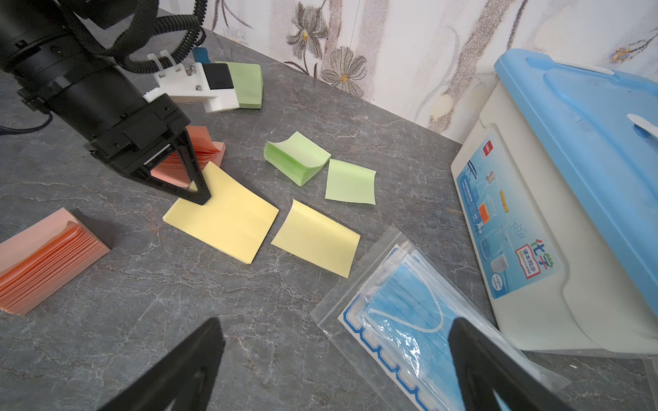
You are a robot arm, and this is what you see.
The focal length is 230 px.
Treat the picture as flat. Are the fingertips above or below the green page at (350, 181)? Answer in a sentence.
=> The fingertips appear below the green page at (350, 181) in the picture.
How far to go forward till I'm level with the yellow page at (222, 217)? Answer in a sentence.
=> I'd say 0.190 m.
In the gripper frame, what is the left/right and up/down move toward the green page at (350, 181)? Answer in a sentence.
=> Aligning the claw with the green page at (350, 181) in the gripper's frame takes 0.023 m to the right and 0.057 m down.
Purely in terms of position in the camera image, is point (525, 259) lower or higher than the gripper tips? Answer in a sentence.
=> Point (525, 259) is higher in the camera image.
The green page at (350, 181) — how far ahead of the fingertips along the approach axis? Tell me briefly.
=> About 0.290 m along the axis.
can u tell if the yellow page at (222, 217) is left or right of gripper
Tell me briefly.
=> From what I can see, left.
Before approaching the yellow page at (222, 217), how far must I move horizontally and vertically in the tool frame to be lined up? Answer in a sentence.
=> You'd move 0.145 m to the left and 0.063 m down.
